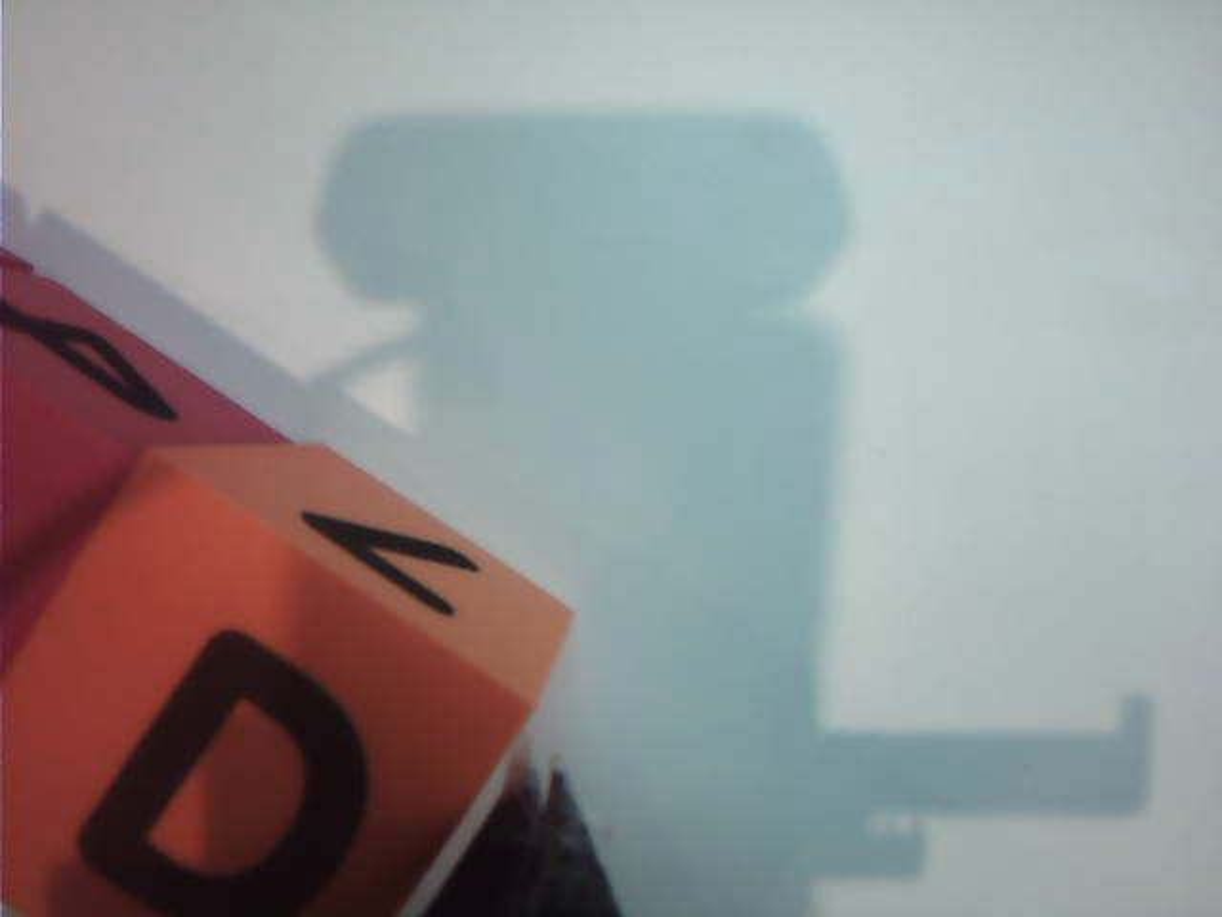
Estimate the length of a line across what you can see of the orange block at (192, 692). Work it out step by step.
Physical size ≈ 4.9 cm
Edge pixels: (53, 602), (436, 850)
Size in the image = √((436 − 53)² + (850 − 602)²) = 456 px
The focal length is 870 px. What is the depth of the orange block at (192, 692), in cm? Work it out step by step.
Distance from the camera = focal length × physical size / size in the image = 870 × 4.9 / 456 = 9.3 cm
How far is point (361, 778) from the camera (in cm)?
9.4
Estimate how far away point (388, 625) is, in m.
0.094
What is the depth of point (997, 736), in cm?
14.6
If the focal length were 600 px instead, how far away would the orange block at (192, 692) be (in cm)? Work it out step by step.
Distance from the camera = focal length × physical size / size in the image = 600 × 4.9 / 456 = 6.4 cm
